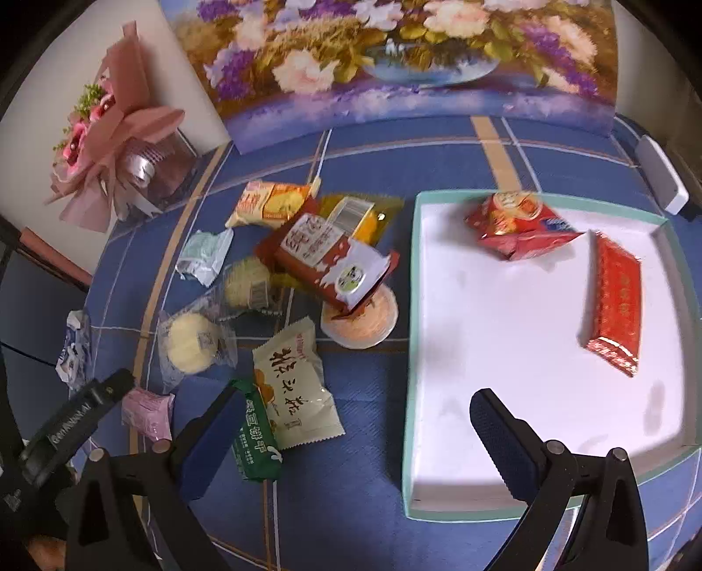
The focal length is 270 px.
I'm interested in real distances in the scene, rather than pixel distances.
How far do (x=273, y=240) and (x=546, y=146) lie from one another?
323 millimetres

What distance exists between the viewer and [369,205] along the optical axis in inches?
7.82

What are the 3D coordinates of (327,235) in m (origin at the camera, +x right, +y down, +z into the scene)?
(-0.018, -0.046, 0.162)

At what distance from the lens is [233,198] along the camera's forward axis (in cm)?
31.8

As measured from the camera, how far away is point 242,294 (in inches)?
8.72

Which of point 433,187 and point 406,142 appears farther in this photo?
point 406,142

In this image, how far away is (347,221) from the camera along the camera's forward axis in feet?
0.628

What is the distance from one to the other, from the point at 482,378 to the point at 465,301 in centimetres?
5.8

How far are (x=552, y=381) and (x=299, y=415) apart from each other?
0.183 meters

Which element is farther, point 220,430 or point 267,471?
point 267,471

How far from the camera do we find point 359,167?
270 mm

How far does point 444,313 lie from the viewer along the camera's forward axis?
0.614 ft

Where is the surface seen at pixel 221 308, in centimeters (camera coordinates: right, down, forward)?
(-12.5, -0.1, 22.9)

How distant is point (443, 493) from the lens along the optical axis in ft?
0.473

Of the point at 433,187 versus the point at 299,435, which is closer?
the point at 299,435

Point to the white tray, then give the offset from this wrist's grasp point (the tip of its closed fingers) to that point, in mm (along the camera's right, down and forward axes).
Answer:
[504, 351], offset (103, -7, 36)

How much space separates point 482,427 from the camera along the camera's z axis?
0.294 ft

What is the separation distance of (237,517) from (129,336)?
0.976 ft
